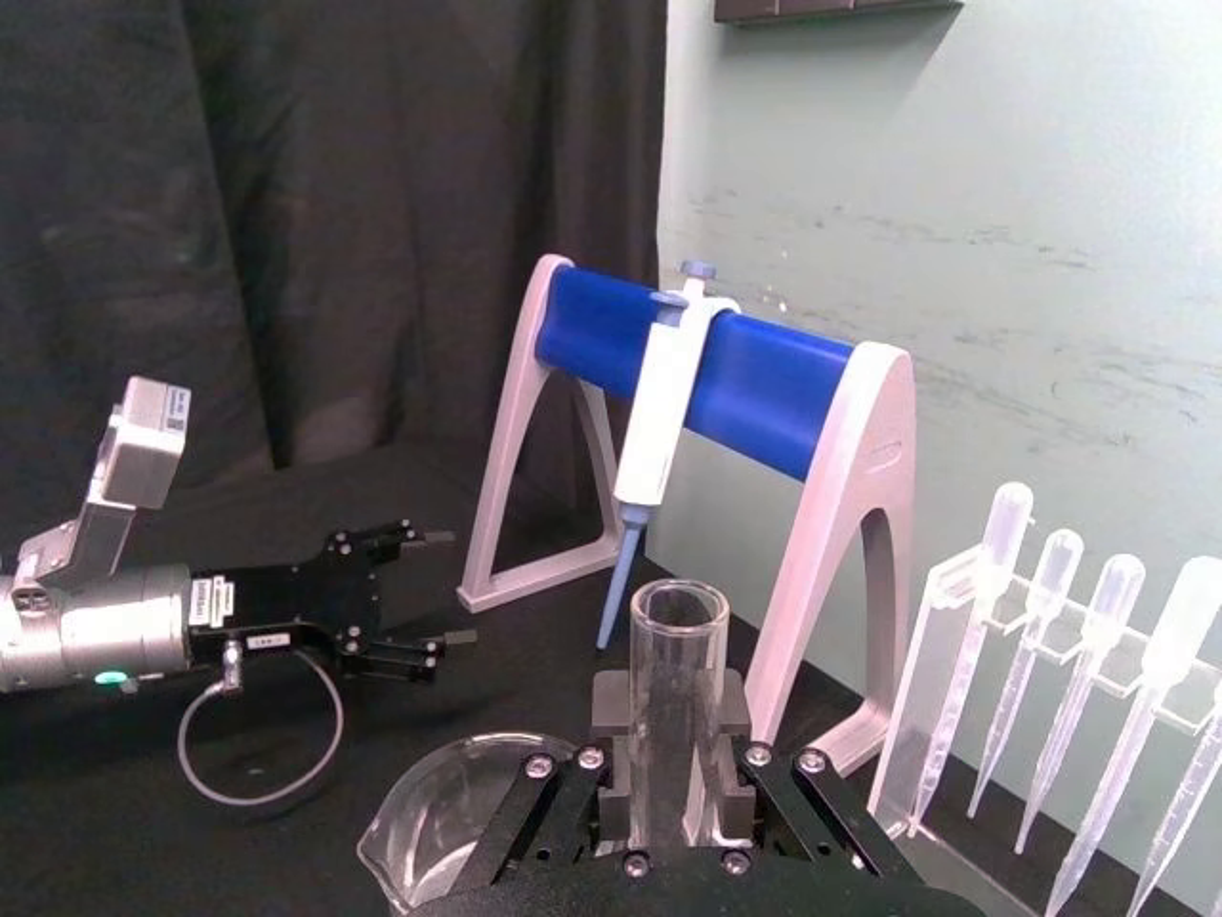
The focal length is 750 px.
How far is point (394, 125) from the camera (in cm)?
76.4
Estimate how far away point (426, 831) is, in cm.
31.3
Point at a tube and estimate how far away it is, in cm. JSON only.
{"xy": [680, 616], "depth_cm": 14.3}
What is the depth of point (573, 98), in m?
0.828
